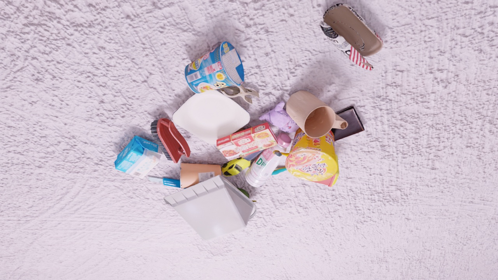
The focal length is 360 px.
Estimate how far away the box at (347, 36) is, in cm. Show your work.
Edges: (323, 16), (373, 67)
Actual span ~ 14.9 cm
Span in pixels = sqrt((373 - 323)**2 + (67 - 16)**2) = 71 px
Distance = focal length * actual span / span in pixels = 360 * 14.9 / 71 = 75.5 cm
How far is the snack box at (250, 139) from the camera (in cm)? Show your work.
Edges: (220, 152), (273, 132)
Actual span ~ 15.3 cm
Span in pixels = sqrt((273 - 220)**2 + (152 - 132)**2) = 57 px
Distance = focal length * actual span / span in pixels = 360 * 15.3 / 57 = 96.6 cm
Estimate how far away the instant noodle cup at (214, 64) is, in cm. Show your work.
Edges: (188, 84), (240, 58)
Actual span ~ 13.0 cm
Span in pixels = sqrt((240 - 188)**2 + (84 - 58)**2) = 58 px
Distance = focal length * actual span / span in pixels = 360 * 13.0 / 58 = 80.7 cm
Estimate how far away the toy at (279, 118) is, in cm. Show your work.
Edges: (276, 105), (295, 131)
Actual span ~ 8.6 cm
Span in pixels = sqrt((295 - 276)**2 + (131 - 105)**2) = 32 px
Distance = focal length * actual span / span in pixels = 360 * 8.6 / 32 = 96.8 cm
